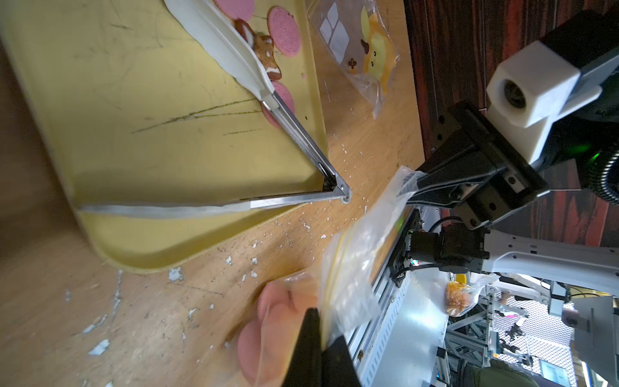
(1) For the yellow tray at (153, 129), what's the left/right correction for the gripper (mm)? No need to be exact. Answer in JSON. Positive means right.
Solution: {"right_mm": -110}
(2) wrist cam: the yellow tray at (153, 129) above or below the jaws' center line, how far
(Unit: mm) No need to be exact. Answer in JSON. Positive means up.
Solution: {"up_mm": 59}
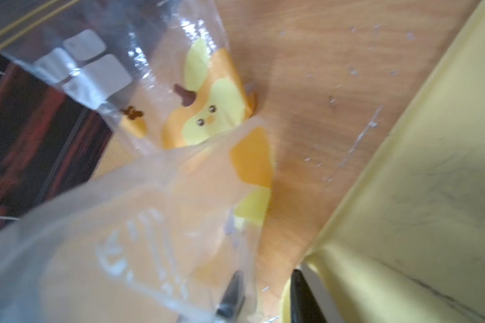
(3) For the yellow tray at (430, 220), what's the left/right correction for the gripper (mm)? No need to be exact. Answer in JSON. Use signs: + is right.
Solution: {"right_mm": 107}
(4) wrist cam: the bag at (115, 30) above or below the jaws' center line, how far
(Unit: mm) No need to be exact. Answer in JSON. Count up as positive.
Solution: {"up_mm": 94}
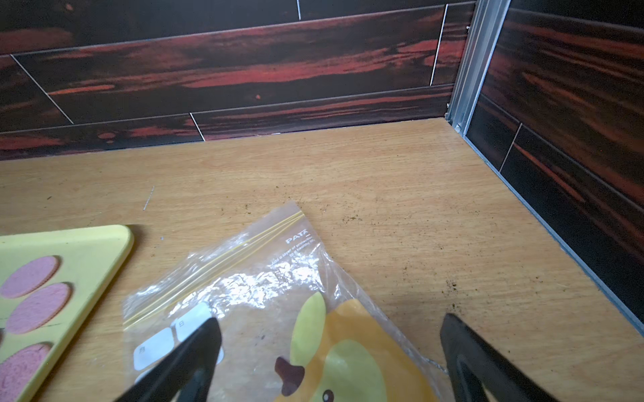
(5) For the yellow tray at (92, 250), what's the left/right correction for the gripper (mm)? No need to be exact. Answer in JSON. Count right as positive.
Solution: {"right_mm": -263}
